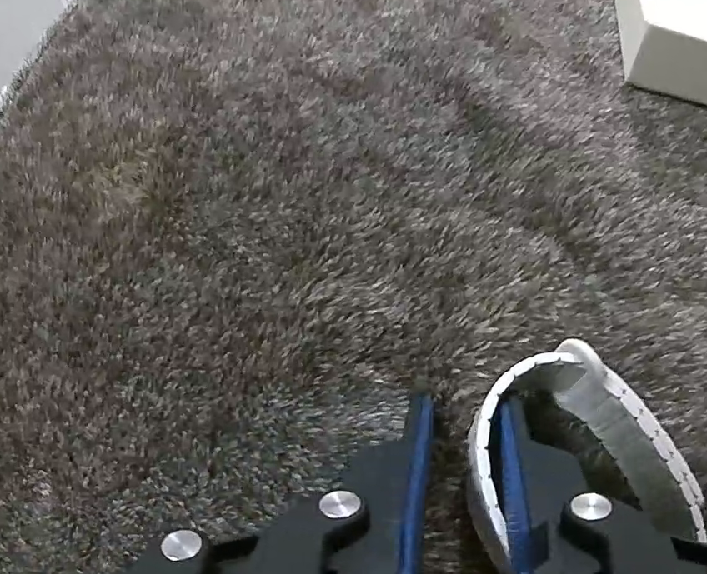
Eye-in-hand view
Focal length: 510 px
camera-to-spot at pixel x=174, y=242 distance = 18.8 cm
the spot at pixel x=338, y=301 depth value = 16.8 cm
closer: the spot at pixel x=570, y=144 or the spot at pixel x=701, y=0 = the spot at pixel x=570, y=144
